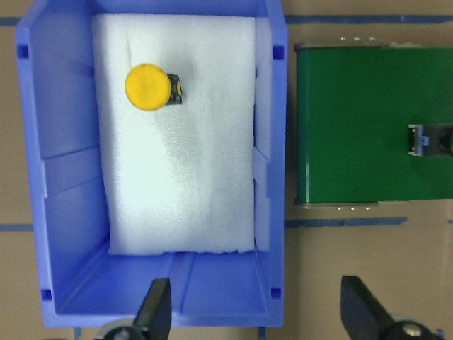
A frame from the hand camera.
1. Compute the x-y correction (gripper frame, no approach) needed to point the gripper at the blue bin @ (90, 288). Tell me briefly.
Move the gripper 14.5cm to the left and 7.1cm down.
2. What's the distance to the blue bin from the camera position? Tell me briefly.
The camera is 31.1cm from the blue bin.
